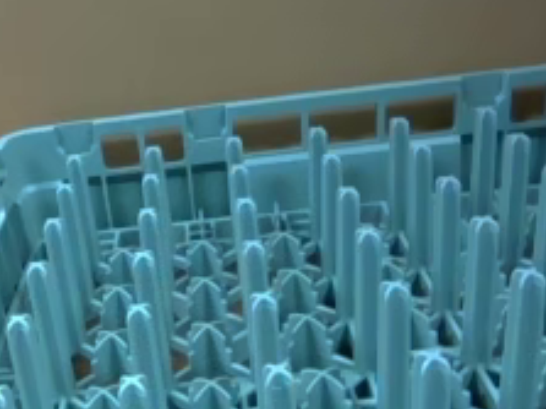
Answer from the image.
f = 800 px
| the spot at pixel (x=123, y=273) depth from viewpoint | 51.4 cm |
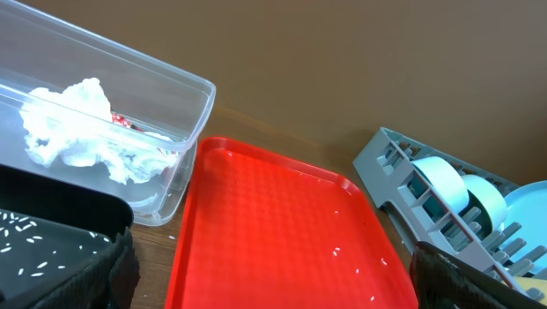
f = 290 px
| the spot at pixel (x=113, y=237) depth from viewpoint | 25.9 cm |
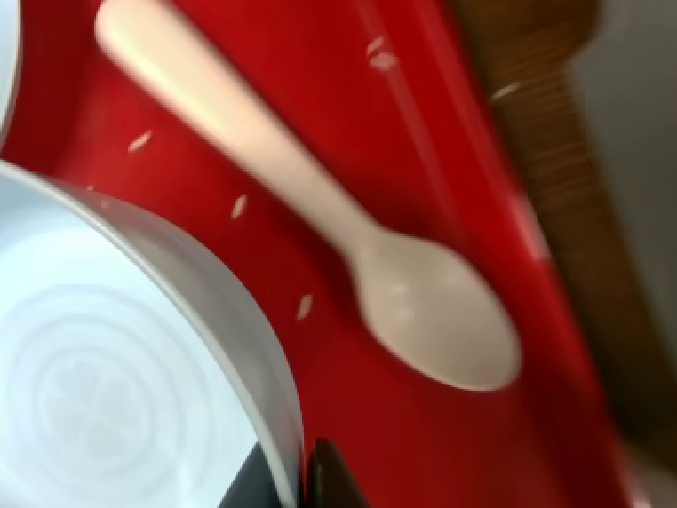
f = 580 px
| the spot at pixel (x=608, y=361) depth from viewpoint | 18.6 cm |
